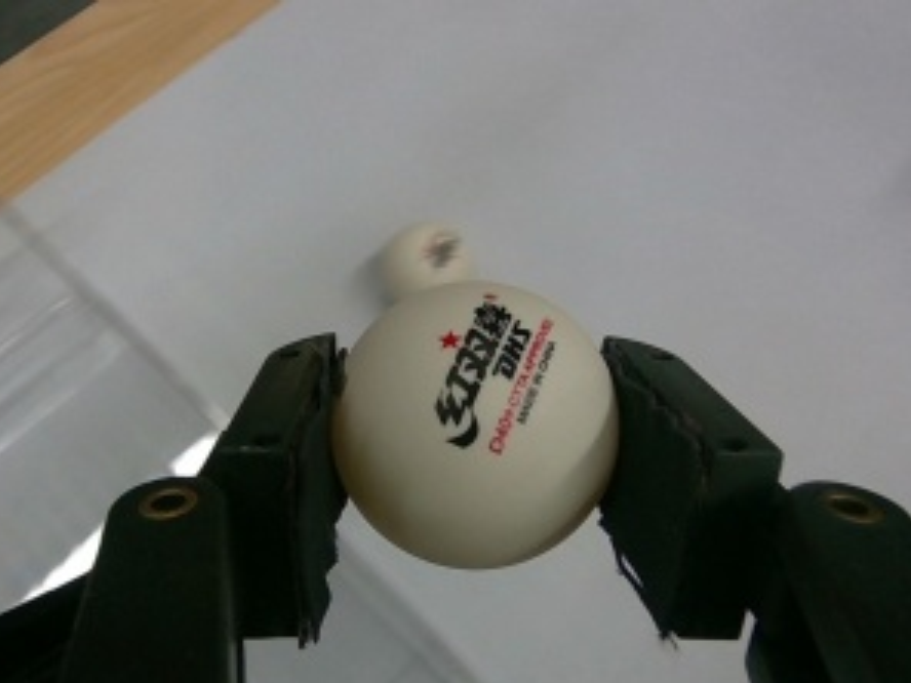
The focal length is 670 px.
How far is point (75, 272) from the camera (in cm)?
31.0
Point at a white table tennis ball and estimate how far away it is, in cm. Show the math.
Position in the image: (426, 259)
Edges: (379, 270), (462, 246)
Size in pixels = √((462 - 379)² + (270 - 246)²) = 86 px
Physical size ≈ 3.6 cm
Depth = focal length × physical size / size in pixels = 670 × 3.6 / 86 = 28.0 cm
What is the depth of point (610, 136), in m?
0.346
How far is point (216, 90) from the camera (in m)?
0.347
